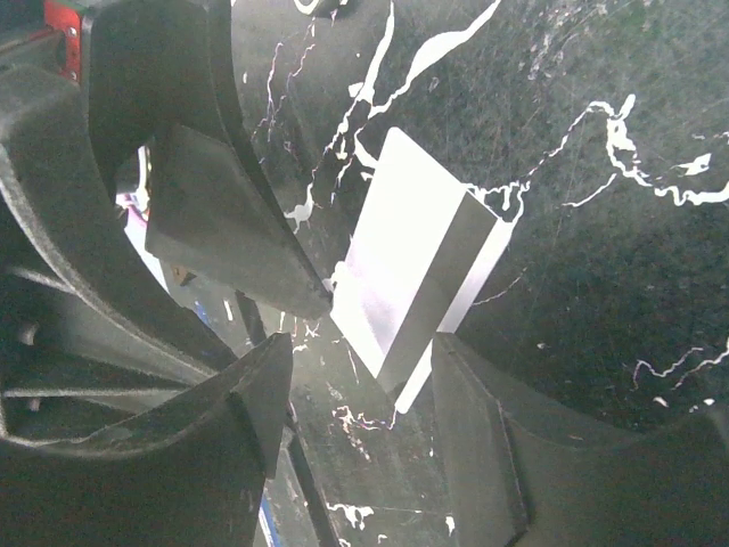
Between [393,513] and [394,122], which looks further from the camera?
[393,513]

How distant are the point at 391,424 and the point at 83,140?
0.457 feet

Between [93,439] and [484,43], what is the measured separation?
116mm

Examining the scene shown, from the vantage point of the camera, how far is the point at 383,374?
184 mm

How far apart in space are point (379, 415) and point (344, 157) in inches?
3.87

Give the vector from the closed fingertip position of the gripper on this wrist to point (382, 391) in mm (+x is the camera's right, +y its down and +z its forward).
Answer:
(8, 24, 37)

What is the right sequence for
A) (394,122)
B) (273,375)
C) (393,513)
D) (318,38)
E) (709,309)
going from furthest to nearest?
1. (393,513)
2. (318,38)
3. (394,122)
4. (273,375)
5. (709,309)

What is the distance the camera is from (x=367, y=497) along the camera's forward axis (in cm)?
21.2

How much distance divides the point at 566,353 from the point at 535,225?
0.03m

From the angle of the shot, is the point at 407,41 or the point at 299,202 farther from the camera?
the point at 299,202

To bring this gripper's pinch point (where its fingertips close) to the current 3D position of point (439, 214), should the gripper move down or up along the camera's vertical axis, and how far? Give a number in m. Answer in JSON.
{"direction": "up", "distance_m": 0.038}

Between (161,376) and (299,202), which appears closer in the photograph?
(161,376)

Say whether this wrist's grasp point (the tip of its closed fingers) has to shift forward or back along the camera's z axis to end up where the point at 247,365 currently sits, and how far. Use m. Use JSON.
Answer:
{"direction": "back", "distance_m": 0.037}

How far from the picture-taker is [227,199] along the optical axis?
0.17m

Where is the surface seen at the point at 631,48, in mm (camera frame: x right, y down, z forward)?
(51, -43, 94)

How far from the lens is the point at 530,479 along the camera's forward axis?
0.197ft

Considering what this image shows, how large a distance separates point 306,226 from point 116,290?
0.351 ft

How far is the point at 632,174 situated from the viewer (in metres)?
0.10

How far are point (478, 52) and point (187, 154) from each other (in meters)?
0.10

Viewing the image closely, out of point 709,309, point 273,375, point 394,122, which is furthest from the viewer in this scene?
point 394,122

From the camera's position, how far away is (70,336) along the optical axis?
125 millimetres

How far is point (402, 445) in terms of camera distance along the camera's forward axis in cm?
18.2

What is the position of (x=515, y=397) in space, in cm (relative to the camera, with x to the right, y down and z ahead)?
(2.8, 2.3, 9.0)

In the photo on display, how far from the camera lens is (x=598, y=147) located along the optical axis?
0.10m

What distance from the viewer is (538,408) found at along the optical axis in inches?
3.35

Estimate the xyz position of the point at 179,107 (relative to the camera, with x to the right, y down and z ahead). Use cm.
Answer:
(-5.8, -5.2, 15.5)

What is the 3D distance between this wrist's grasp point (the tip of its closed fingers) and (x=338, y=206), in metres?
0.06
